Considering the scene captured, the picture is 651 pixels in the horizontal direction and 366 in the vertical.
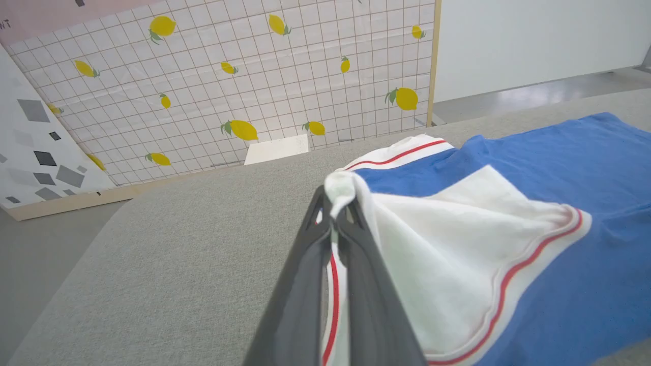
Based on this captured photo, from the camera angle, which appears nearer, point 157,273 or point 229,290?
point 229,290

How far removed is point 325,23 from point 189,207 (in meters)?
0.648

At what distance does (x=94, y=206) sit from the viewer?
3.524 feet

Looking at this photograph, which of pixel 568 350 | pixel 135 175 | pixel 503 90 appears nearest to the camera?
pixel 568 350

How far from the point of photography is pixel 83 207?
1.068 metres

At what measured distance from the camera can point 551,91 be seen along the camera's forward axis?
1.129m

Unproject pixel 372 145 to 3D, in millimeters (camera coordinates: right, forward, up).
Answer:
(81, 403, 46)

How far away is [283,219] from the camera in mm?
300

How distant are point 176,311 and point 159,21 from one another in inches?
30.81

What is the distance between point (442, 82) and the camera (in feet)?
3.475

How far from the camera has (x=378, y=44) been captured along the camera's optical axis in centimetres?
77.7

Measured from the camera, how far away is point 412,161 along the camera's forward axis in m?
0.314

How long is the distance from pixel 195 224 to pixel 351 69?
68.9 cm

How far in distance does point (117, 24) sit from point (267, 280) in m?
0.853

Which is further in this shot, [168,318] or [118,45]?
[118,45]

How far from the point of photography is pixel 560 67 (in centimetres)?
105.9

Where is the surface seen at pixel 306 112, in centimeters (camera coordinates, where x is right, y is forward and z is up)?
(-5.3, 89.2, 21.8)

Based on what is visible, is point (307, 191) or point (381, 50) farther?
point (381, 50)

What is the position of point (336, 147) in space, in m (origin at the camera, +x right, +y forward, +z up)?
(0.025, 0.418, 0.044)

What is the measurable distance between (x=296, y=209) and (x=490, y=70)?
3.813ft

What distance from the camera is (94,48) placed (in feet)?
2.300

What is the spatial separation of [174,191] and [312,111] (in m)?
0.580

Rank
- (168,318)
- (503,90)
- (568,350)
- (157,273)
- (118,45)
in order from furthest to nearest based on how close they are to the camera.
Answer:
(503,90) > (118,45) > (157,273) > (168,318) > (568,350)
